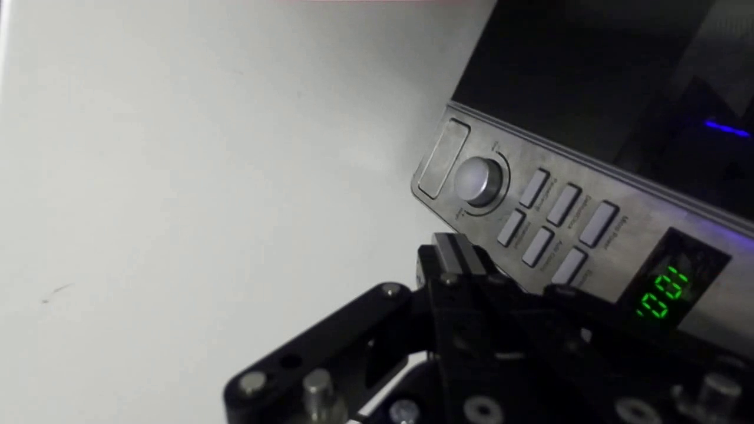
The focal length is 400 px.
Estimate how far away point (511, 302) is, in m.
0.11
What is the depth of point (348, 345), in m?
0.10
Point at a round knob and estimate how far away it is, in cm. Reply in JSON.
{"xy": [476, 182], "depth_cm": 25.9}
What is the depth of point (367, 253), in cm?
37.2
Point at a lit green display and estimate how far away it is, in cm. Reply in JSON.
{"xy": [662, 288], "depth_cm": 17.4}
